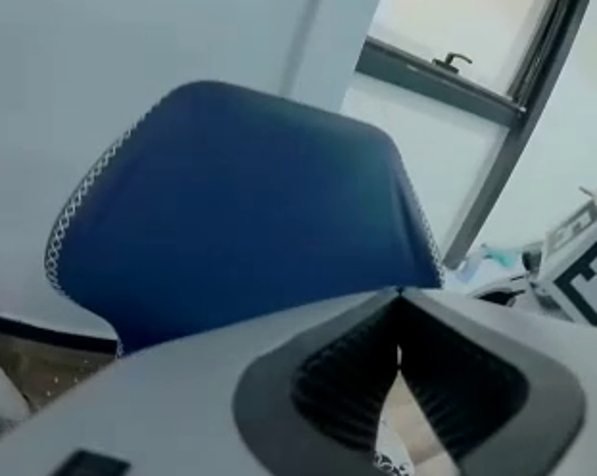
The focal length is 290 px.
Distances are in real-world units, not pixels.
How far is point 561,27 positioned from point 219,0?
1.220 m

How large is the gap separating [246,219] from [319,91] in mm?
266

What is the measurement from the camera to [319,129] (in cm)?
32.3

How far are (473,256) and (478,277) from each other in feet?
0.533

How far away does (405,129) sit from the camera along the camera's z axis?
0.863m

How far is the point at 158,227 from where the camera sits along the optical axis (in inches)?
12.50

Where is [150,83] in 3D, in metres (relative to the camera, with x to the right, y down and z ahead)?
(-0.246, -0.220, 0.414)

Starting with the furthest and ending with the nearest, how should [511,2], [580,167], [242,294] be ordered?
[580,167]
[511,2]
[242,294]

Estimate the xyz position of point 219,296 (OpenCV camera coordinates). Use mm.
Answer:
(-96, 72, 379)

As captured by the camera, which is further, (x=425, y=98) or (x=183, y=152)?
(x=425, y=98)

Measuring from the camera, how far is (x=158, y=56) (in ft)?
1.273

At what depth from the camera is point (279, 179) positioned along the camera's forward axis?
0.328 metres

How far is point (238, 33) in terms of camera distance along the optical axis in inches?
14.96

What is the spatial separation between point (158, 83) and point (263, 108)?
23.4cm

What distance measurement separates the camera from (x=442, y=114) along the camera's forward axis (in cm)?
84.0

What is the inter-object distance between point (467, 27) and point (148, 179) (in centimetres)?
100.2

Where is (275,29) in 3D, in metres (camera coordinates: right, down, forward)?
(-0.055, -0.311, 0.381)

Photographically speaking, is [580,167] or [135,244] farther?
[580,167]

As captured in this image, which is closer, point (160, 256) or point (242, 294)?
point (160, 256)

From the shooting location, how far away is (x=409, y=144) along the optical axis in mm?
908

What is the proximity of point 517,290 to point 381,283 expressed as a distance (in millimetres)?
198

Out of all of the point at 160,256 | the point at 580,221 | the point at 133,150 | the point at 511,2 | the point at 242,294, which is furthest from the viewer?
the point at 511,2

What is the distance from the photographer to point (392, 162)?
35.4 cm
